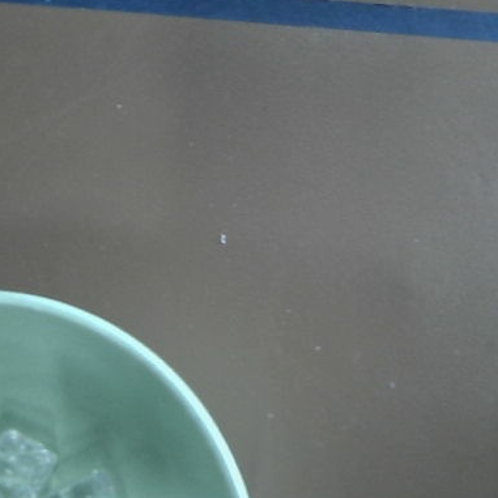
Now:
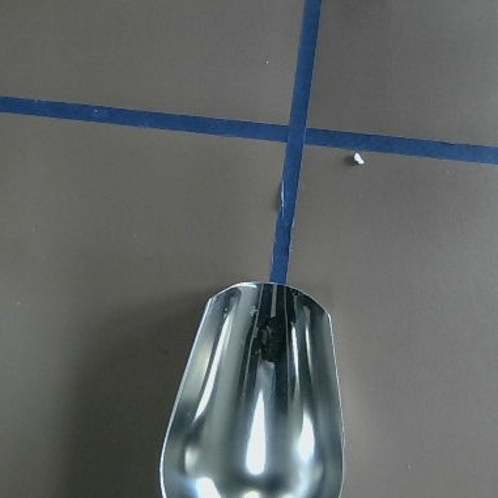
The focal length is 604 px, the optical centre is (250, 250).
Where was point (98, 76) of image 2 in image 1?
out of view
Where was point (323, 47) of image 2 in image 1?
out of view
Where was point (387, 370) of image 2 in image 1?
out of view
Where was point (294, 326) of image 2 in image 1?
out of view
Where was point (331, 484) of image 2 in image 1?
out of view
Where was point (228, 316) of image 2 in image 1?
out of view
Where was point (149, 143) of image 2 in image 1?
out of view
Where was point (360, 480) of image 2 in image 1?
out of view
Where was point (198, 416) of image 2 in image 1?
out of view
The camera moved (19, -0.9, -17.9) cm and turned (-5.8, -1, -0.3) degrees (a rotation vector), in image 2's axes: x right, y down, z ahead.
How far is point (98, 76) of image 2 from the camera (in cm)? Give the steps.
Match in image 1: out of view, so can't triangulate
Depth by eye ≈ 37.0 cm
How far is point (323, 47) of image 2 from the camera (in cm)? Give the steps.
Match in image 1: out of view, so can't triangulate
Depth by eye ≈ 36.0 cm
